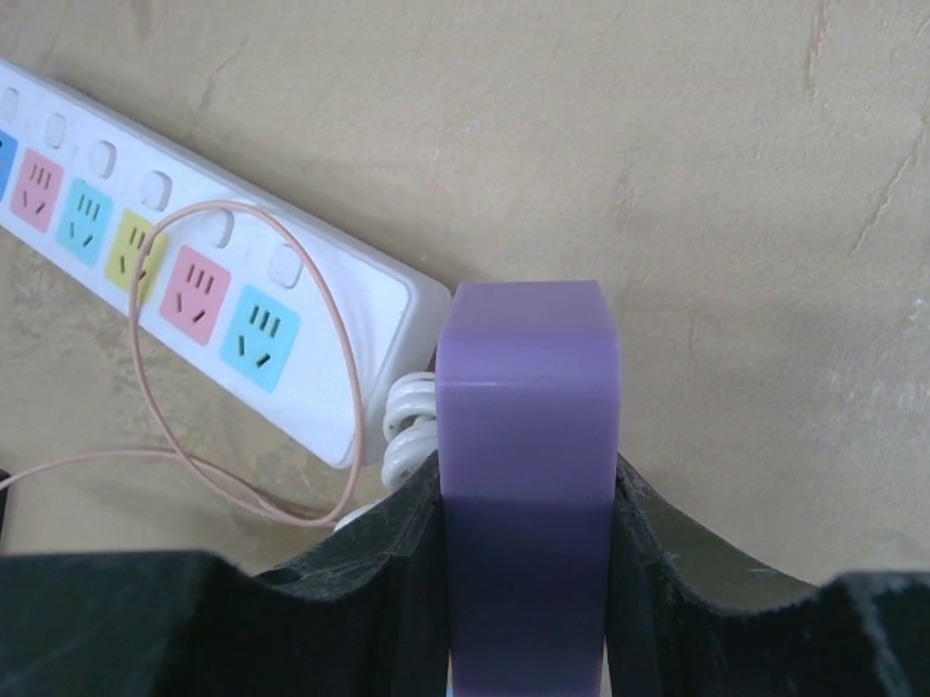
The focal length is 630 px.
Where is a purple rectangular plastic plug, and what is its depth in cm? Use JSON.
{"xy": [526, 436], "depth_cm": 10.6}
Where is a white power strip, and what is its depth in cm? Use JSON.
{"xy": [201, 276], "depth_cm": 26.5}
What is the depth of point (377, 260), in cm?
23.6
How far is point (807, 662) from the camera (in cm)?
4.3
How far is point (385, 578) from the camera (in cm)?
7.2
